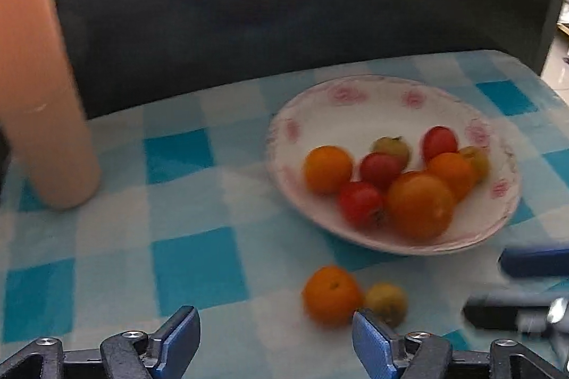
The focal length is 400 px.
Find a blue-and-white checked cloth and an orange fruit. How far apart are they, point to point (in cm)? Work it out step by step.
Blue-and-white checked cloth: at (186, 221), depth ≈ 25.8 cm
Orange fruit: at (331, 293), depth ≈ 19.7 cm
Gap in the image plane ≈ 9.4 cm
Depth gap = 25.8 - 19.7 = 6.1 cm
Distance = √(gap in the image plane² + depth gap²) = √(9.4² + 6.1²) = 11.2 cm
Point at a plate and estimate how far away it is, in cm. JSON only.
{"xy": [349, 111], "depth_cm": 30.6}
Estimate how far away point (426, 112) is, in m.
0.300
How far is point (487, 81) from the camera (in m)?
0.359
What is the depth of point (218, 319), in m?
0.214
